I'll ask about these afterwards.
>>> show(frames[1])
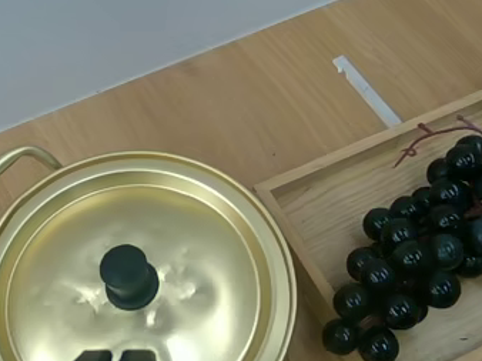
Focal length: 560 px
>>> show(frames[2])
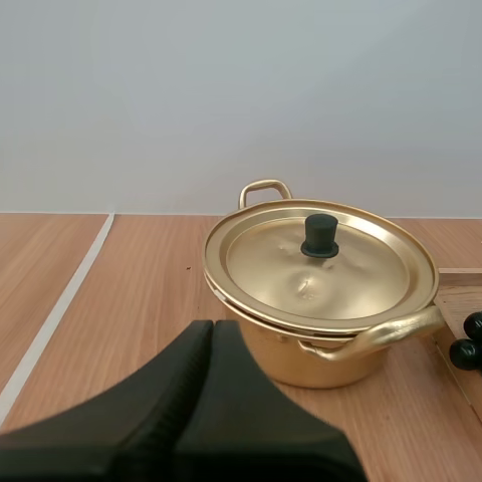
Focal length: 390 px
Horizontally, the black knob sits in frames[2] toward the right.
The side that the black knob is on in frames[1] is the left.
